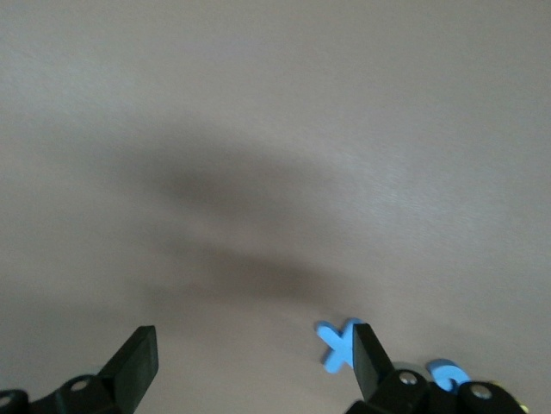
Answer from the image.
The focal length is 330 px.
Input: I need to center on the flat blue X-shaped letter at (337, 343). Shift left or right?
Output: right
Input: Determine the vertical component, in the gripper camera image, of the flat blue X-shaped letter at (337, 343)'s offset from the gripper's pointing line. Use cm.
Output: down: 3.2
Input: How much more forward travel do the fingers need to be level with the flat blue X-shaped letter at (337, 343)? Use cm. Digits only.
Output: 4.4
